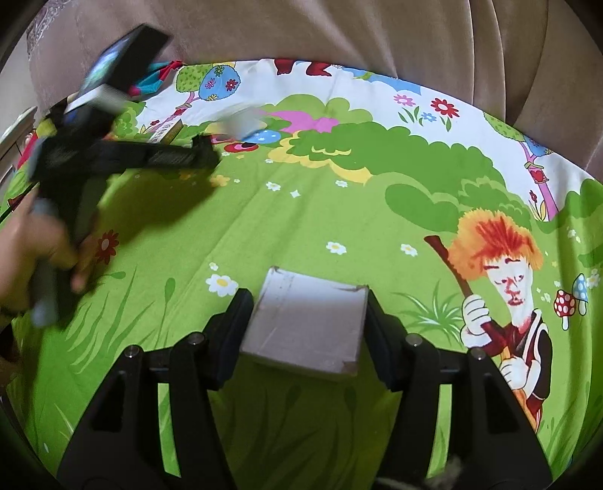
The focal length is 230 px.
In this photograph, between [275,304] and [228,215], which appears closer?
[275,304]

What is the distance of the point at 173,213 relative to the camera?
0.563ft

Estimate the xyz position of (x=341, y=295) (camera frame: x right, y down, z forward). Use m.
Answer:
(0.015, 0.024, 0.092)

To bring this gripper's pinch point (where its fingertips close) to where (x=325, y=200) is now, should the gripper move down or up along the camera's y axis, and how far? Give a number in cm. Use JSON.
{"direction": "up", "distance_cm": 6.4}

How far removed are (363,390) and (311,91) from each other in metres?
0.358

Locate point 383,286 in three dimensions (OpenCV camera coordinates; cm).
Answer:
(4.7, 3.0, 13.1)

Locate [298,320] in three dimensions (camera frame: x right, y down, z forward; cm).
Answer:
(-0.3, 3.3, 8.5)

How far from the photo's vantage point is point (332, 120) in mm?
274

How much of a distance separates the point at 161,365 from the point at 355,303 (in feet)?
0.264

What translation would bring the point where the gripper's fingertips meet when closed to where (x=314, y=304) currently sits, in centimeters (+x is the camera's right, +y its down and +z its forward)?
(0.3, -0.9, -3.9)

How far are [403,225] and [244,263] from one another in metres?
0.115

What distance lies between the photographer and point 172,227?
0.162 meters

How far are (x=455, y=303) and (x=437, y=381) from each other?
87 mm

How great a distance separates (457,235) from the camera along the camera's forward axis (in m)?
0.155

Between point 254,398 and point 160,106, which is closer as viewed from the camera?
point 254,398

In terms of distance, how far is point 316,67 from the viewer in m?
0.297

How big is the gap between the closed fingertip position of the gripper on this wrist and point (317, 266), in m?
0.022

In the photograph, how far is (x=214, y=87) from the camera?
1.170 feet

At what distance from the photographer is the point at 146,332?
10.7 cm

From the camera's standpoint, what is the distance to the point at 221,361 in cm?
6.8

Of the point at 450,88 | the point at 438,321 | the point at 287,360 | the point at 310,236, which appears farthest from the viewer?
the point at 450,88

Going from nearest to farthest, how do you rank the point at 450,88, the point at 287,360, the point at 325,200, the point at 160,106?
the point at 287,360, the point at 325,200, the point at 450,88, the point at 160,106

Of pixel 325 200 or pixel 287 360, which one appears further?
pixel 325 200

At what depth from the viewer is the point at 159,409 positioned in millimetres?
78

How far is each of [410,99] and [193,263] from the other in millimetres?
330

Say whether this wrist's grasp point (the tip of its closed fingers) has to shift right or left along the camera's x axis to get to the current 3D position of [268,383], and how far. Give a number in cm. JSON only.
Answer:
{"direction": "left", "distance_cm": 1.9}

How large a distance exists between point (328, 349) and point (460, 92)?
1.227ft
